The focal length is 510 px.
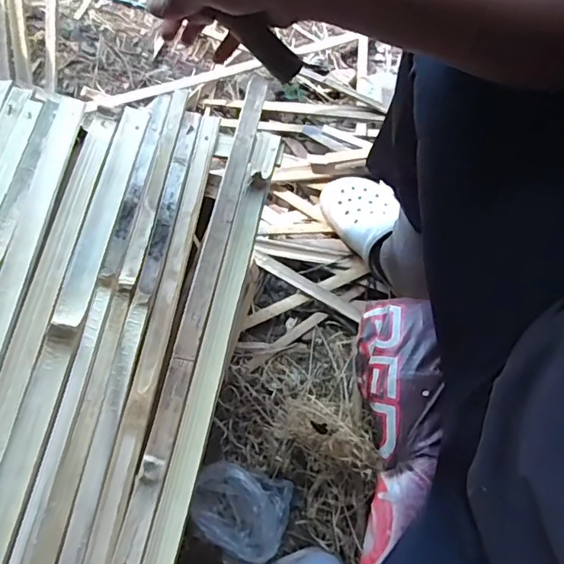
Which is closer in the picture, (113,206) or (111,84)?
(113,206)

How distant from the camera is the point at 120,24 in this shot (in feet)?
3.54

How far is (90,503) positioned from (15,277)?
228 millimetres

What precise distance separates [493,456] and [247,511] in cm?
44.2

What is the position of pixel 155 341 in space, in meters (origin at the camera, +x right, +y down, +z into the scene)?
(-0.123, 0.055, 0.504)

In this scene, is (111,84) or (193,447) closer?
(193,447)

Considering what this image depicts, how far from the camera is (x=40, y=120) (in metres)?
0.57

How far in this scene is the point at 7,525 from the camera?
45.5cm

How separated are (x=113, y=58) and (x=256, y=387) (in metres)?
0.75

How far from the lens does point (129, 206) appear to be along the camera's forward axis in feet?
1.79

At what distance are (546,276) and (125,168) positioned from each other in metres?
0.46

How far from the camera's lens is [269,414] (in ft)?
2.71

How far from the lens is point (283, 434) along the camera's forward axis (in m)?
0.77

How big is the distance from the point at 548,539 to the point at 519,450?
2.33 inches

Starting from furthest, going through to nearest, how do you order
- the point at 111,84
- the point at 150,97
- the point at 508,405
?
the point at 111,84, the point at 150,97, the point at 508,405

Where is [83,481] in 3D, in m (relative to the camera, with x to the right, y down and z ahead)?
(-0.174, 0.171, 0.466)

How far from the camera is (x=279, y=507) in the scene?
734mm

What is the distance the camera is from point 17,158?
1.853ft

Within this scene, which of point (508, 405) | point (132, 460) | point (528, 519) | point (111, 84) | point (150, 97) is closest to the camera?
point (528, 519)

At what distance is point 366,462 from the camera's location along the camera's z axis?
708 mm

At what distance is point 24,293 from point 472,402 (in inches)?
17.55

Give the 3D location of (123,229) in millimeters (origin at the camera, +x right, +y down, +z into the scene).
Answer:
(-169, -59, 540)

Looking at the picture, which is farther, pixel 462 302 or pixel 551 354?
pixel 462 302
